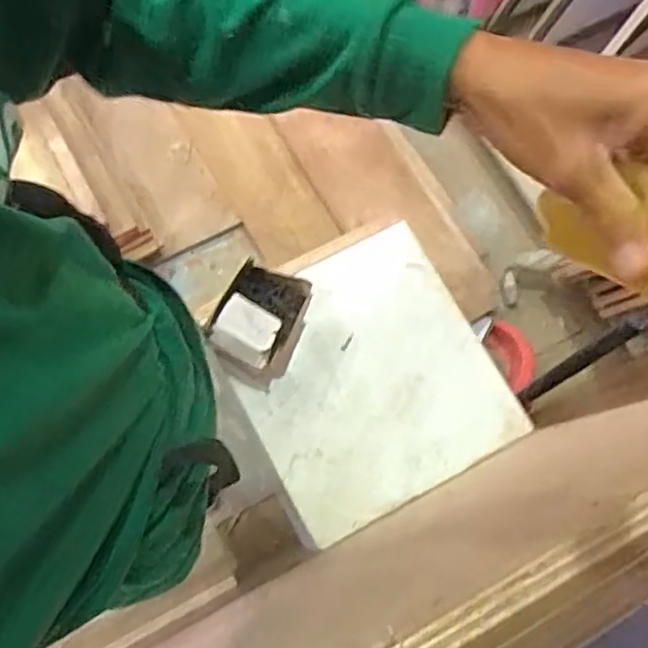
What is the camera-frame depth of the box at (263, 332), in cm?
95.7
